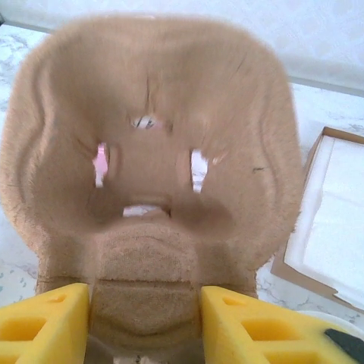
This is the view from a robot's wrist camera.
[request] What's the offset between my fingertips and the brown pulp cup carrier located at (151, 136), per axis of my own frame in mm?
[reply] right by 3 mm, up by 31 mm and forward by 67 mm
